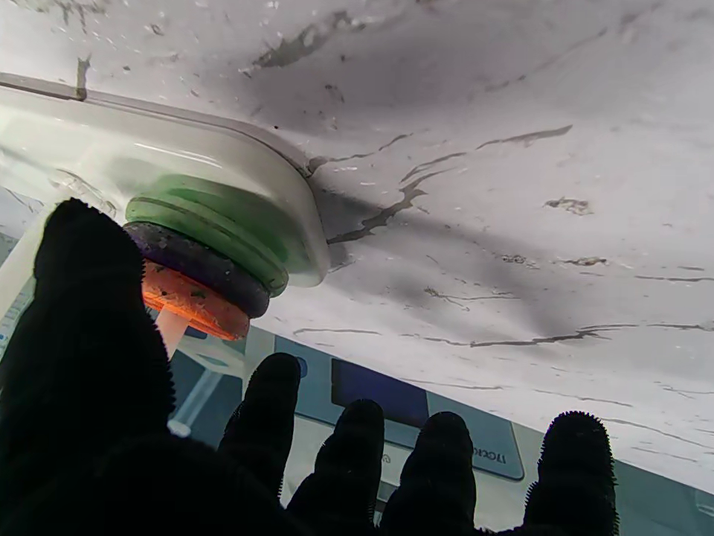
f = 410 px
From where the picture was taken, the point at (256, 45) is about 8.1 centimeters away.
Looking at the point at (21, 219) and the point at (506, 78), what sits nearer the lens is the point at (506, 78).
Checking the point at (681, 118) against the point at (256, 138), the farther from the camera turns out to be the point at (256, 138).
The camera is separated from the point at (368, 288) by 17.8 centimeters.
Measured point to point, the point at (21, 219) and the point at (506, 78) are 43.9 centimeters apart.
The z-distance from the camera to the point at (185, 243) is 11.5 centimeters.
